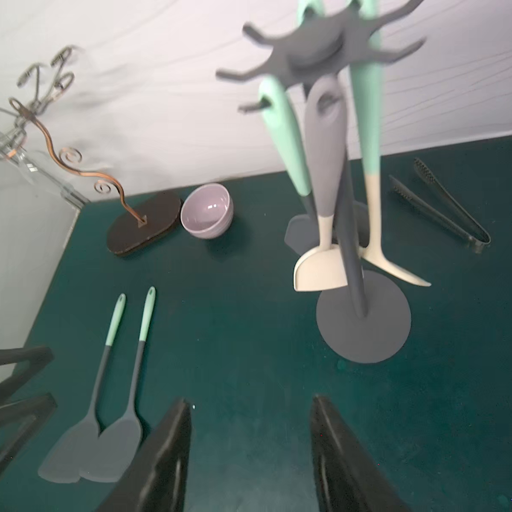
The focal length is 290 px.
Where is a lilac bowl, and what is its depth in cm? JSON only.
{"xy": [210, 232], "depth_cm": 58.1}
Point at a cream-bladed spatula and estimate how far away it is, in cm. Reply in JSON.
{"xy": [326, 155], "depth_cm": 18.2}
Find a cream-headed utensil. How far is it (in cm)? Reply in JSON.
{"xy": [368, 133], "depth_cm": 19.1}
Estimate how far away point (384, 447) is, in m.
0.38
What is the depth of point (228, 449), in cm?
43.9
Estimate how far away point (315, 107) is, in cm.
15.6
